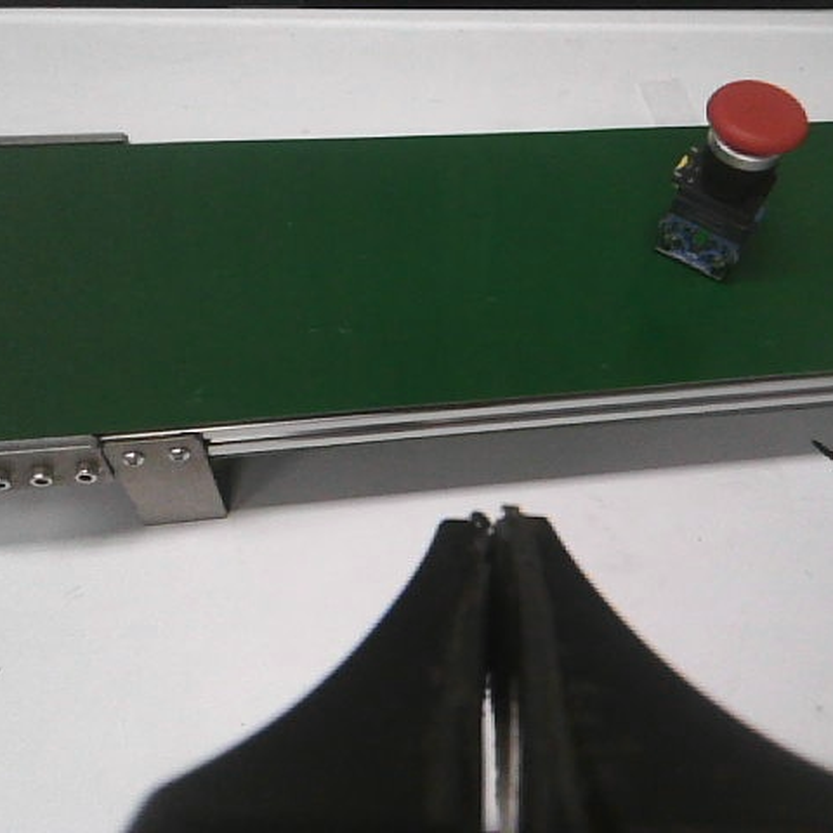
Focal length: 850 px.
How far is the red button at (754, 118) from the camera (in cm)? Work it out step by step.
Real size ~ 3.6 cm
Endpoints: (708, 118), (806, 118)
Size in pixels = 806 - 708 = 98 px
Depth = focal length * real size / size in pixels = 850 * 3.6 / 98 = 31.2 cm
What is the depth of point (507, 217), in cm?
37.8
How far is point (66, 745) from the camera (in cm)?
30.8
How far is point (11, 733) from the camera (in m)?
0.308
